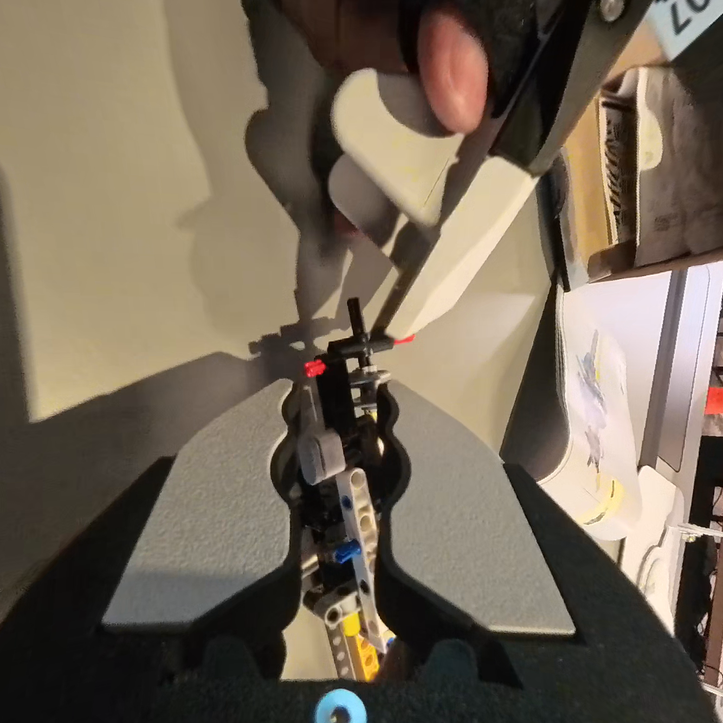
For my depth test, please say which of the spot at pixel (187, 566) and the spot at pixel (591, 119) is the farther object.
spot at pixel (591, 119)

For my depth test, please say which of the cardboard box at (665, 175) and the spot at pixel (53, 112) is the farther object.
cardboard box at (665, 175)

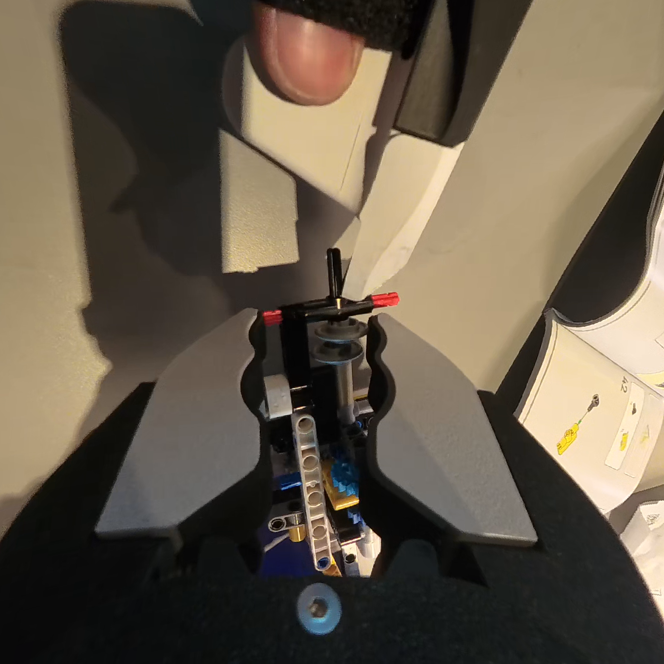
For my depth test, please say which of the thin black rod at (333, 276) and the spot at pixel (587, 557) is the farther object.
thin black rod at (333, 276)

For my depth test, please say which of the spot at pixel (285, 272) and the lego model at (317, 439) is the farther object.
spot at pixel (285, 272)

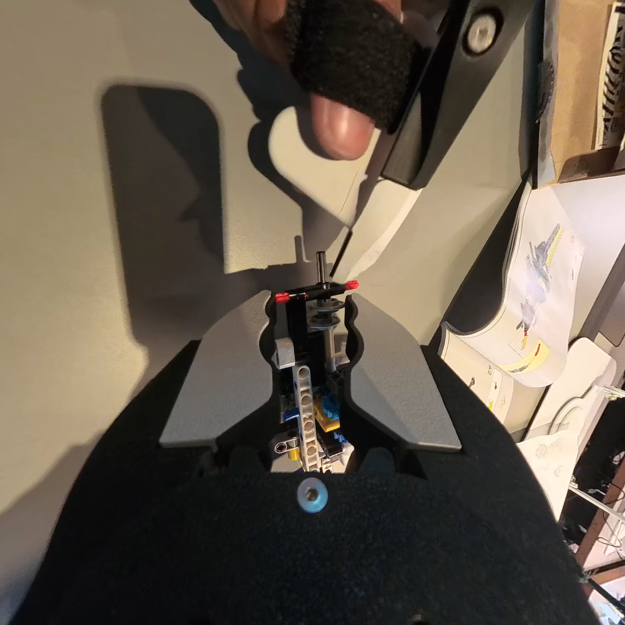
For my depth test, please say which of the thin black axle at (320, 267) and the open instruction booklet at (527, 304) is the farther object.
open instruction booklet

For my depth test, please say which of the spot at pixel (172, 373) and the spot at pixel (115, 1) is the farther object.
spot at pixel (115, 1)

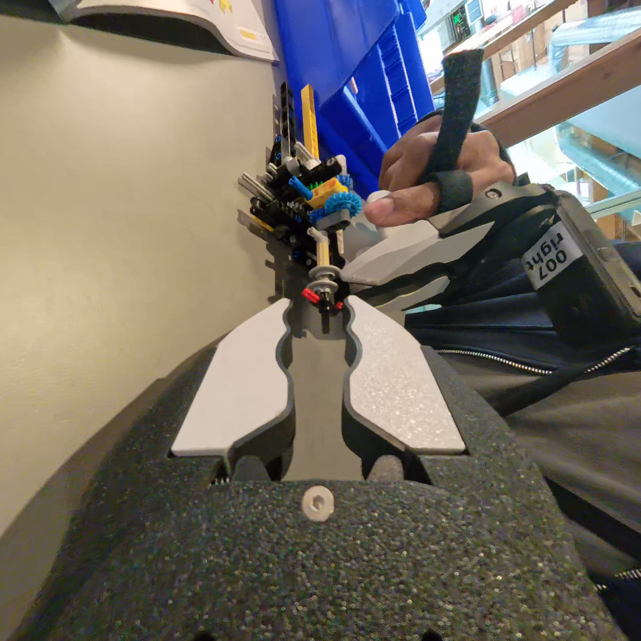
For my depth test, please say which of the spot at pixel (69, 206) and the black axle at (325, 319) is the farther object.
black axle at (325, 319)

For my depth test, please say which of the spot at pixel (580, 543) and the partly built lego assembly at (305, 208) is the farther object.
spot at pixel (580, 543)

